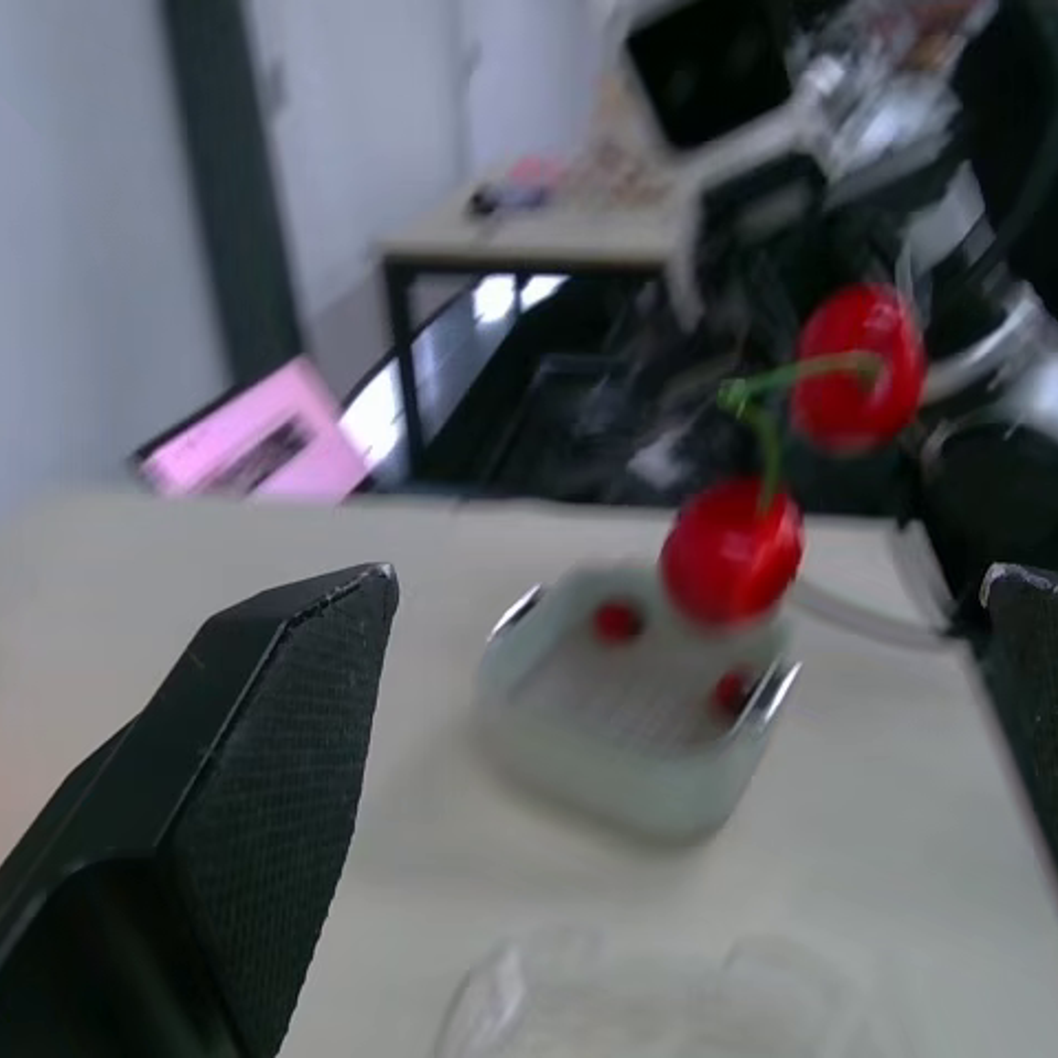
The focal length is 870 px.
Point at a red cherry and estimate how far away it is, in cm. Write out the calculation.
Location: (843, 413)
Endpoints: (858, 285), (858, 448)
Apparent size = 448 - 285 = 163 px
Actual size ≈ 3.6 cm
Distance = focal length × actual size / apparent size = 870 × 3.6 / 163 = 19.2 cm
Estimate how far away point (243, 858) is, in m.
0.064
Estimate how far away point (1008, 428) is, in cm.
35.5
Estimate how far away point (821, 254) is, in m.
0.237
